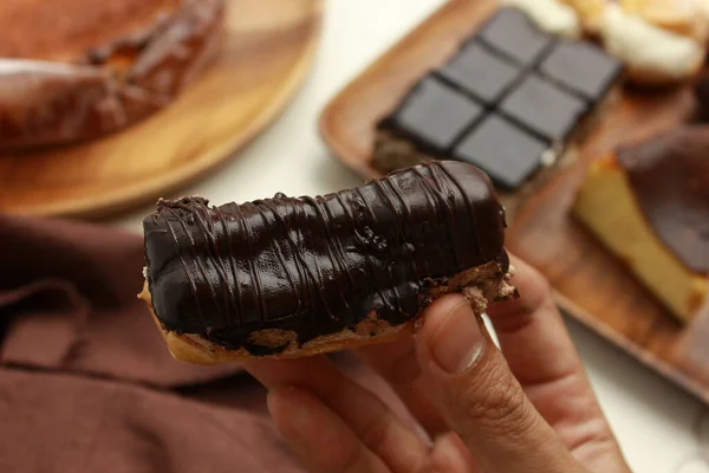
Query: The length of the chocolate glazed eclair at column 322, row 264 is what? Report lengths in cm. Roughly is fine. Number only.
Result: 9
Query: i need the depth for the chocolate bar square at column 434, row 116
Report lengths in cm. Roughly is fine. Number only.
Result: 42
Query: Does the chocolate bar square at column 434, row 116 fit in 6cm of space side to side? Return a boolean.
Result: true
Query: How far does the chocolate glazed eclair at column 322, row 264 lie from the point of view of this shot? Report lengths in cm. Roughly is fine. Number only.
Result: 25
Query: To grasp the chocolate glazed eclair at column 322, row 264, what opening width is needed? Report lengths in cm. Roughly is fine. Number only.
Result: 4
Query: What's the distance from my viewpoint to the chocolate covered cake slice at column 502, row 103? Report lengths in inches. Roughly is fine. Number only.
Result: 17
